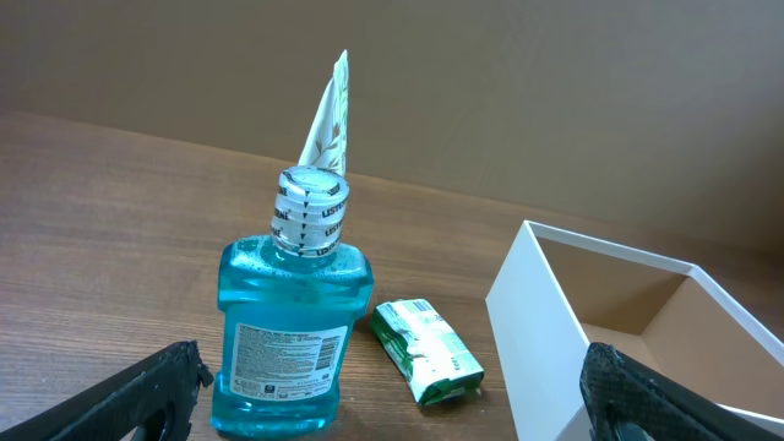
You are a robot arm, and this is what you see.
Give me the width of the green packet at column 426, row 350, please.
55 millimetres
The blue mouthwash bottle at column 292, row 311 is how far from the white patterned tube at column 327, row 116?
129 millimetres
The length of the green packet at column 426, row 350 is what?
88 millimetres
Which is farther away in this picture, the white patterned tube at column 327, row 116 or the blue mouthwash bottle at column 292, row 311?
the white patterned tube
